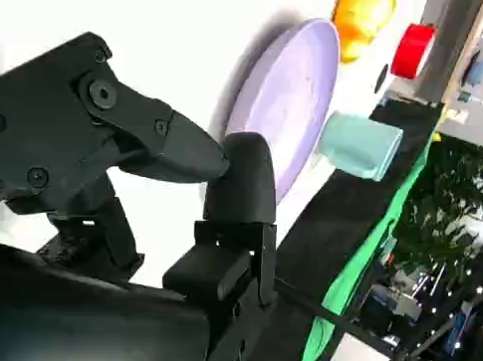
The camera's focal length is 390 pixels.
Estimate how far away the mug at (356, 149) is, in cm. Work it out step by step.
True span ≈ 8.3 cm
Edges: (349, 173), (367, 117)
Apparent span = √((367 - 349)² + (173 - 117)²) = 59 px
Distance from the camera = focal length · true span / apparent span = 390 · 8.3 / 59 = 54.9 cm
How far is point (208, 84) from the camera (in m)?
0.262
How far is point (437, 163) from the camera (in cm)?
369.4
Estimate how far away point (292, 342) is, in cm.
88.6
